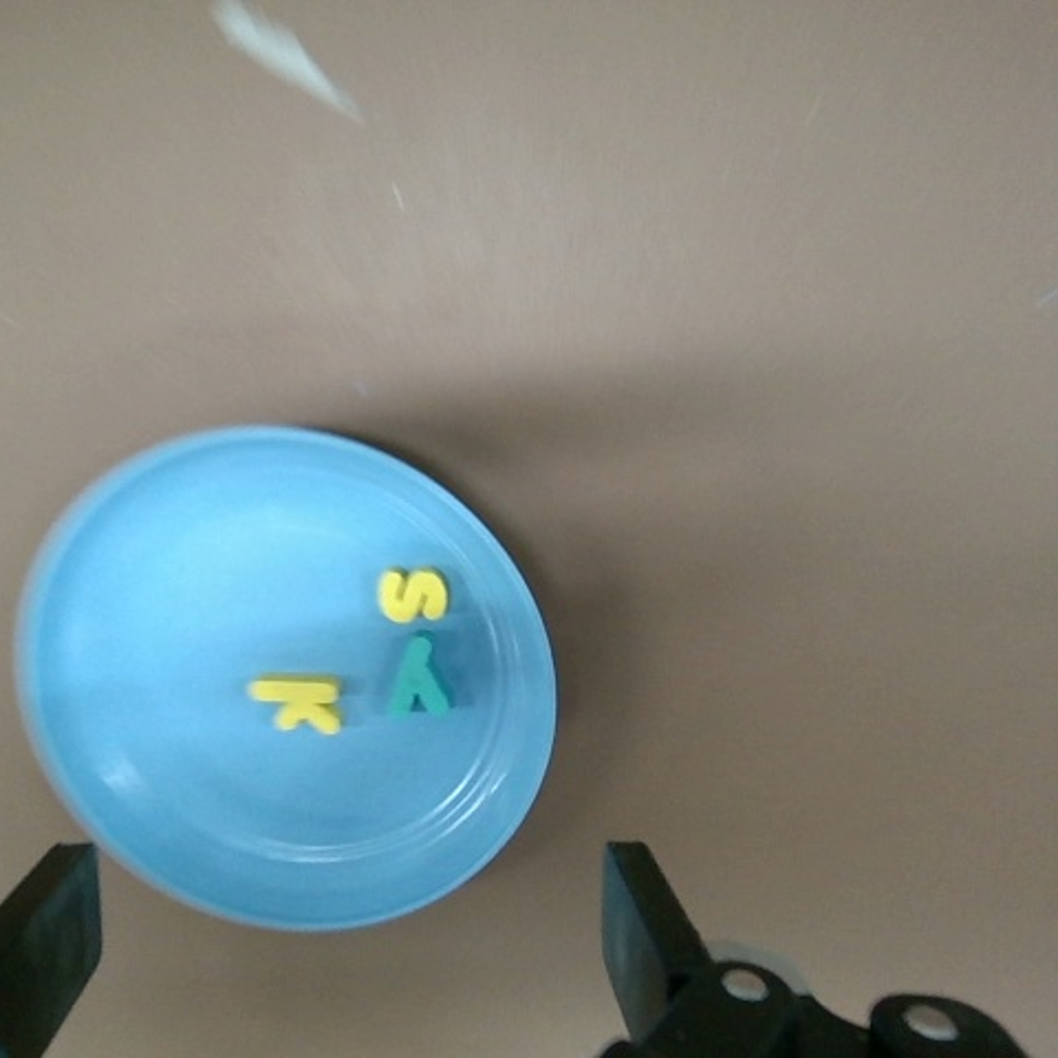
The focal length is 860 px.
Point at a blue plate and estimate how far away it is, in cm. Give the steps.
Position in the image: (221, 563)
Edge pixels: (18, 678), (554, 678)
Apparent size = 554 - 18 = 536 px
True size ≈ 19.8 cm
Depth = focal length · true size / apparent size = 860 · 19.8 / 536 = 31.8 cm
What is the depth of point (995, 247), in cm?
27.6
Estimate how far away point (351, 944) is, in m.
0.36
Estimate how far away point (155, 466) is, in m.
0.30
